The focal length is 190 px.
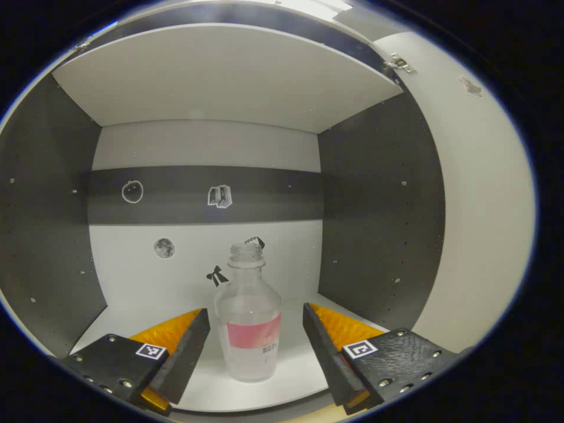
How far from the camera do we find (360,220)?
0.326 meters

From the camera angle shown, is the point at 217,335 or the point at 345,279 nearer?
the point at 217,335

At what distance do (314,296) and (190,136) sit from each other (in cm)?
49.0

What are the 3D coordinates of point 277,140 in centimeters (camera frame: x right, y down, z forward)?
(-0.5, -17.4, 37.9)

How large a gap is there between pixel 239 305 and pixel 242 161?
0.969ft

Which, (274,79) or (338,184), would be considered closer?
(274,79)

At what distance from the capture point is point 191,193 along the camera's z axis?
30.7cm

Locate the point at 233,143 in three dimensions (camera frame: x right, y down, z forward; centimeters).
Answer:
(-9.1, -15.3, 34.0)

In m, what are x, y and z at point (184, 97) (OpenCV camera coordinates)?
(-0.151, -0.220, 0.226)

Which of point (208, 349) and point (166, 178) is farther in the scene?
point (166, 178)

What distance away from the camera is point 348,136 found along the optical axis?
338 mm

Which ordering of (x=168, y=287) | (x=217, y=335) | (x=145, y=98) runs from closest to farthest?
(x=145, y=98), (x=217, y=335), (x=168, y=287)

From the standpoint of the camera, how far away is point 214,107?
0.912ft

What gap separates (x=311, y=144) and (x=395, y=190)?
238 millimetres

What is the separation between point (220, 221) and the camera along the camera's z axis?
32.9cm

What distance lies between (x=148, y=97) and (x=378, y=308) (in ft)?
1.856

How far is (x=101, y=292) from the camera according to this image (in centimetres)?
21.4

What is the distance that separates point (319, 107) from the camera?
0.987 feet

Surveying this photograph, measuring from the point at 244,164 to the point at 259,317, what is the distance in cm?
30.4

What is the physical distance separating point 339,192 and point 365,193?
0.229ft

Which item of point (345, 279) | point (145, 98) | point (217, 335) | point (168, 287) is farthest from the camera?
point (345, 279)

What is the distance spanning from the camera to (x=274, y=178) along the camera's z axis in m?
0.373

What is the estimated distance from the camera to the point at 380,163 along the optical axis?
276 millimetres
